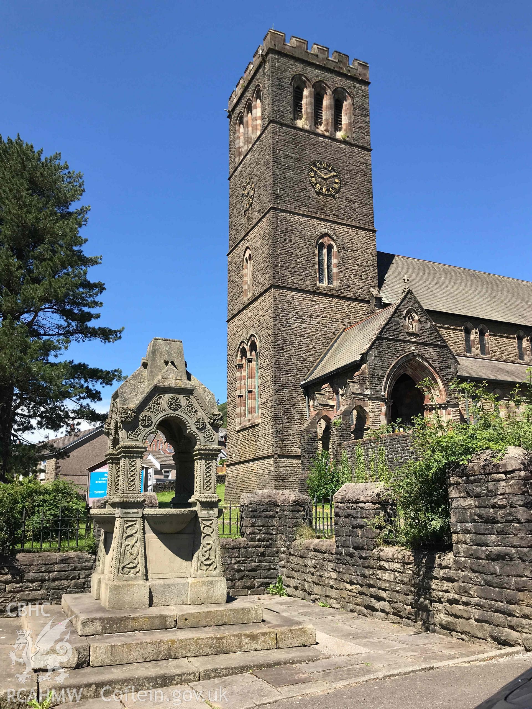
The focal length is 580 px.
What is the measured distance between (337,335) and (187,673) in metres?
21.7

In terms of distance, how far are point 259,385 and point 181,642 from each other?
20204 mm

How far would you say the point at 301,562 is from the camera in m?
11.4

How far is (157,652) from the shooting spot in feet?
20.1

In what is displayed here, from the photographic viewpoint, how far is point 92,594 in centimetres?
809

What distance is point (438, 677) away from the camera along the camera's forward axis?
214 inches

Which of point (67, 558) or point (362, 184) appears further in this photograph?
point (362, 184)

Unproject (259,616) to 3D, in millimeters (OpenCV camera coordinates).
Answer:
(-77, 3251, 7234)

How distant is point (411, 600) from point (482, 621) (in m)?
1.46

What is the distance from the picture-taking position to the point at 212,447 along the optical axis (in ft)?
26.7

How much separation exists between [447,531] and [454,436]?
57.4 inches

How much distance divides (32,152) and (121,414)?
17222 mm

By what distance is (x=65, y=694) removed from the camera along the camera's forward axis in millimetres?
5234

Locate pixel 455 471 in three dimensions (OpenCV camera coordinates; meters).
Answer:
(2.40, 1.48, 7.36)

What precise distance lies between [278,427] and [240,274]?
8.90 meters

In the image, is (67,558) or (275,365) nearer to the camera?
(67,558)

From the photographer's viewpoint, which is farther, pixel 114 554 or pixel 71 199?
pixel 71 199

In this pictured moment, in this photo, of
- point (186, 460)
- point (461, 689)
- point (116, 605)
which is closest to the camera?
point (461, 689)

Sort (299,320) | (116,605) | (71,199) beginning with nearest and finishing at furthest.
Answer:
(116,605), (71,199), (299,320)

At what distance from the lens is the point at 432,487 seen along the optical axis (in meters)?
8.02

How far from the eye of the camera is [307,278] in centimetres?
2664

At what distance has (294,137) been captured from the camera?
28.0 meters

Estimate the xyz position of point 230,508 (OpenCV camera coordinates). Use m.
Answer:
(-0.70, 3.08, 11.62)
